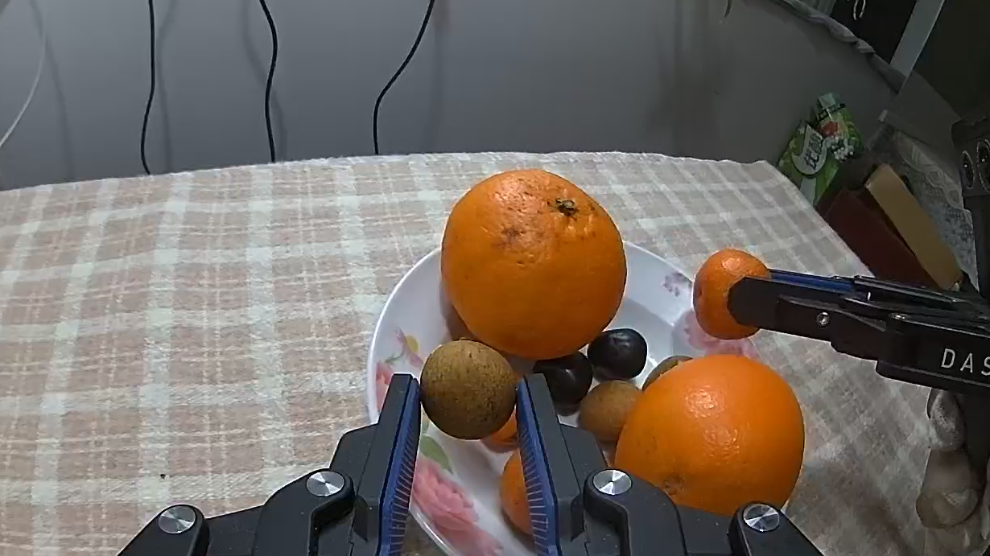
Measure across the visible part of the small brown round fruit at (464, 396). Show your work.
True size ≈ 2.4 cm
Opposite edges: (446, 433), (489, 347)
Size in the image = √((489 − 446)² + (433 − 347)²) = 96 px
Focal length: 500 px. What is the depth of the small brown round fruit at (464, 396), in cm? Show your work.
Distance = focal length × true size ÷ size in the image = 500 × 2.4 ÷ 96 = 12.5 cm
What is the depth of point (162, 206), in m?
0.231
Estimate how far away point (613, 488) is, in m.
0.075
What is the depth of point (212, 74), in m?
0.386
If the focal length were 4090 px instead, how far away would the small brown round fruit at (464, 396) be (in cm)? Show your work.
Distance = focal length × true size ÷ size in the image = 4090 × 2.4 ÷ 96 = 102.2 cm
